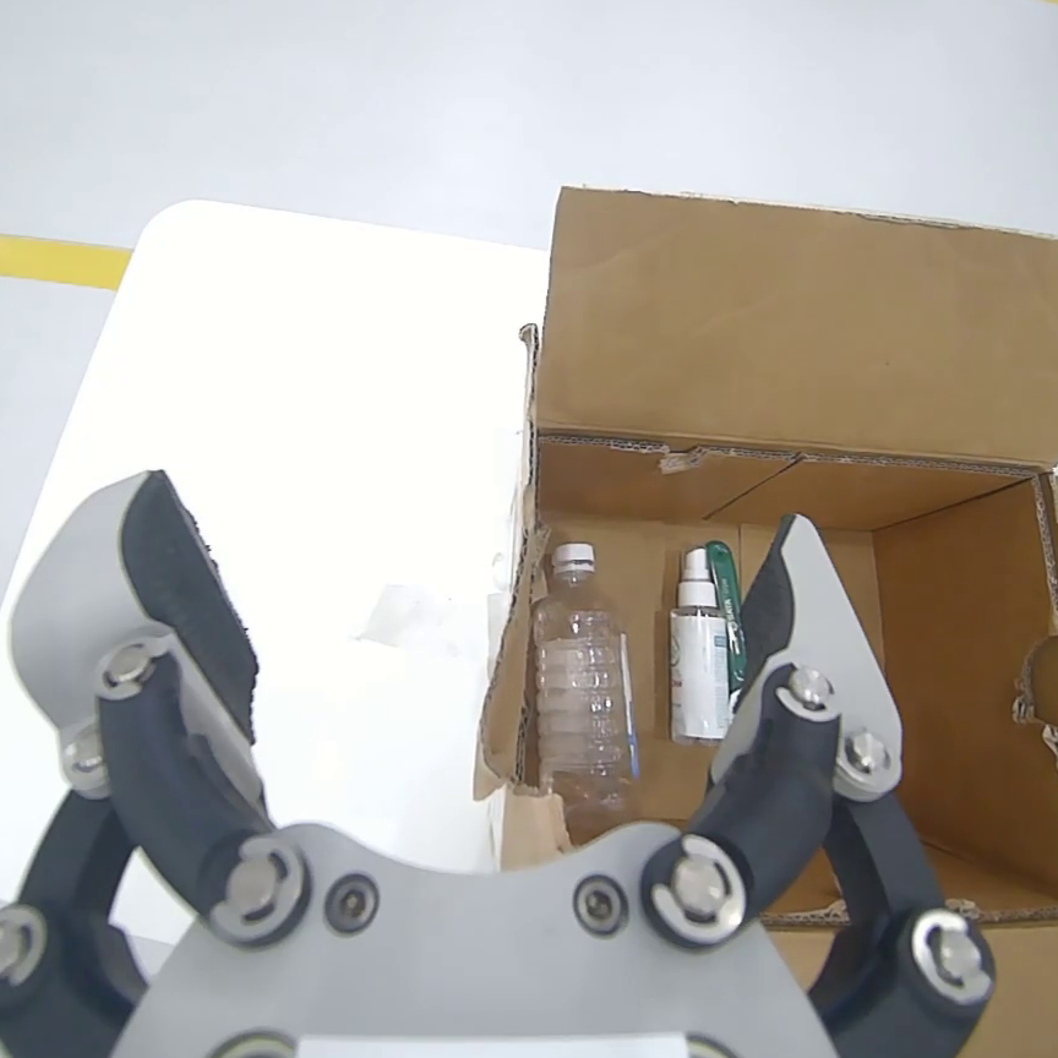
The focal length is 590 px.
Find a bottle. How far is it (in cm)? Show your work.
Pixel: (702, 690)
Edges: (699, 547), (701, 741)
Size in pixels = √((701 - 699)² + (741 - 547)²) = 194 px
Actual size ≈ 13.5 cm
Depth = focal length × actual size / size in pixels = 590 × 13.5 / 194 = 41.1 cm
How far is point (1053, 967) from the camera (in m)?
0.24
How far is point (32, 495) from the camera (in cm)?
107.3
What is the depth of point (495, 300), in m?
0.52
